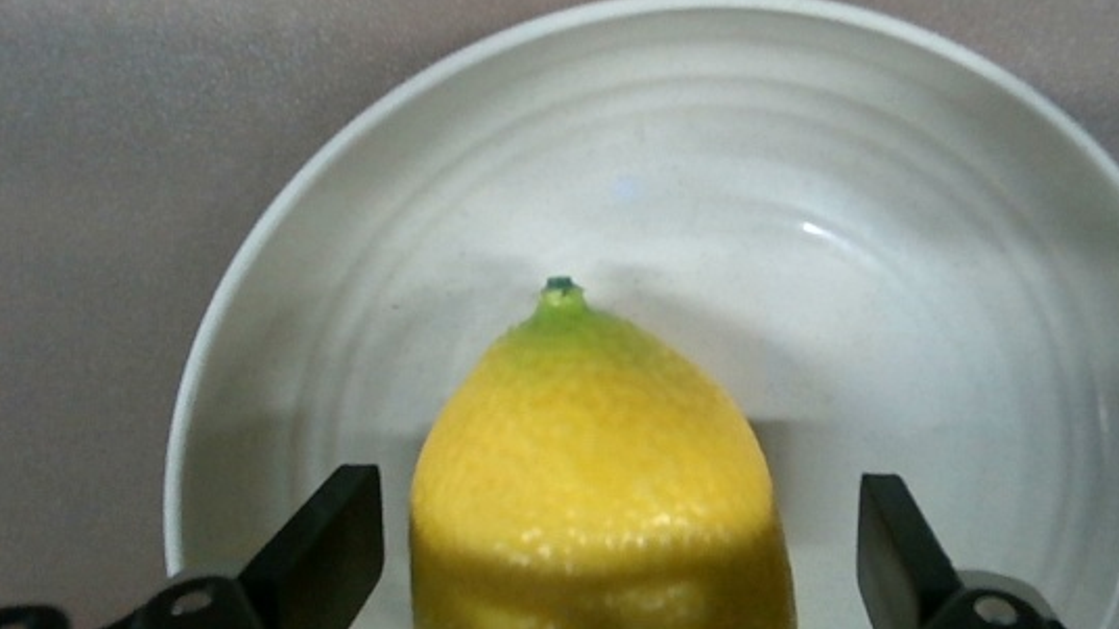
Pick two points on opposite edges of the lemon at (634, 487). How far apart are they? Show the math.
Actual span ≈ 5.8 cm
Opposite edges: (412, 487), (771, 487)
Span in pixels = 771 - 412 = 359 px
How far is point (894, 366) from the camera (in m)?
0.163
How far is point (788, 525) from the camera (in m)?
0.167
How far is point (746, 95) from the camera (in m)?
0.149
